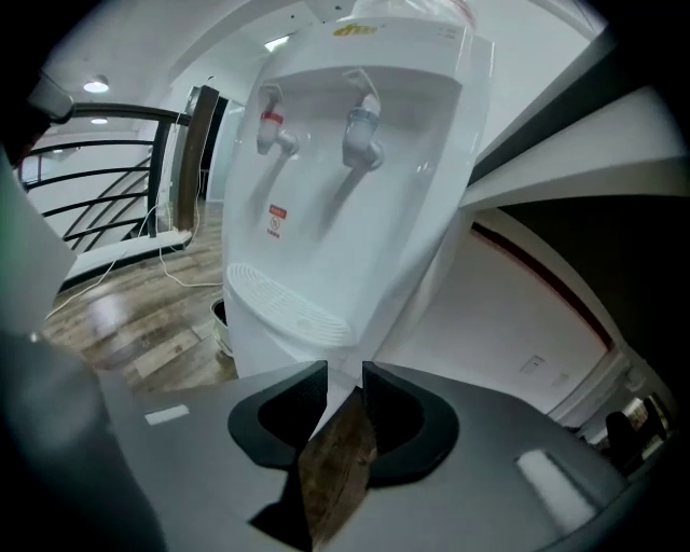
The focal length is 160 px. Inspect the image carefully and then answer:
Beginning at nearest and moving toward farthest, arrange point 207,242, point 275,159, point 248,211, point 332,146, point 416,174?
point 416,174, point 332,146, point 275,159, point 248,211, point 207,242

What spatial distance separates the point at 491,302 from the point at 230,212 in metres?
0.618

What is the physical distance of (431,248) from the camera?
12.0 cm

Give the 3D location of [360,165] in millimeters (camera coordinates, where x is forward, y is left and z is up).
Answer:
(145, -15, 115)

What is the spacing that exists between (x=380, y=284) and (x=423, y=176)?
0.103 metres

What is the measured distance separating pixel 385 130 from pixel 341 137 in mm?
48

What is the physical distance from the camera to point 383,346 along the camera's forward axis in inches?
6.69

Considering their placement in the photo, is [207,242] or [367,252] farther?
[207,242]

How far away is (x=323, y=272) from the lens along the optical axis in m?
0.198

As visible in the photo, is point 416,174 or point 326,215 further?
point 326,215

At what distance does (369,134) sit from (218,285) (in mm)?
1033

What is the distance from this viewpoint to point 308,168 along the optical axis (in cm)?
16.8

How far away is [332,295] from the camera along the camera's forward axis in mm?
202

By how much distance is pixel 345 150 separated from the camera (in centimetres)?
10.8

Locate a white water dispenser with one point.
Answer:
(346, 194)

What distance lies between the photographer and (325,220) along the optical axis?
179 millimetres

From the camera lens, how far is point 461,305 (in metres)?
0.397

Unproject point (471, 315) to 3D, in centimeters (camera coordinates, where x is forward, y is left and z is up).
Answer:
(39.3, -36.0, -10.5)
